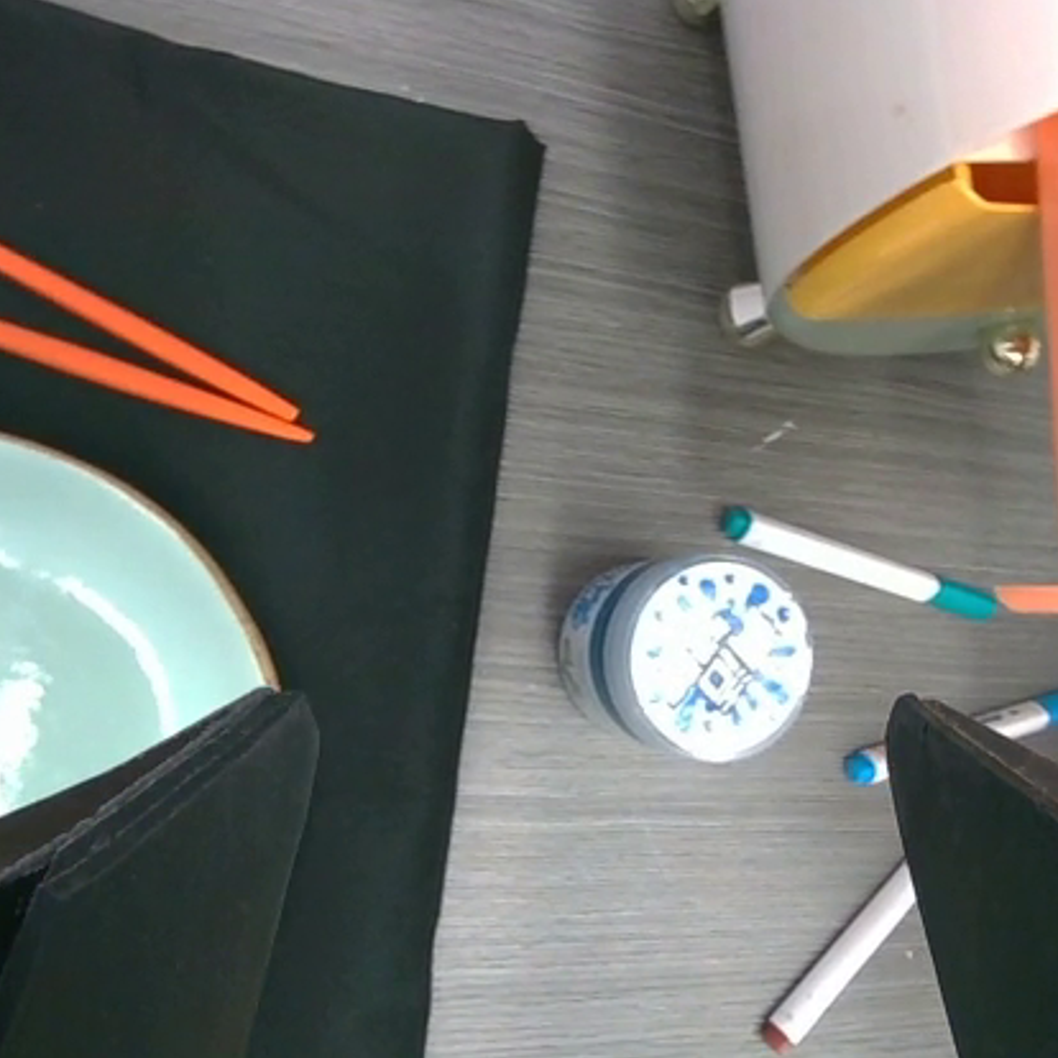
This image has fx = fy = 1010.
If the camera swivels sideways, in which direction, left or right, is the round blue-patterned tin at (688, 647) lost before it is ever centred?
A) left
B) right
A
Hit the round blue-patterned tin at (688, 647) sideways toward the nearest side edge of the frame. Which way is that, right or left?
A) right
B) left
A
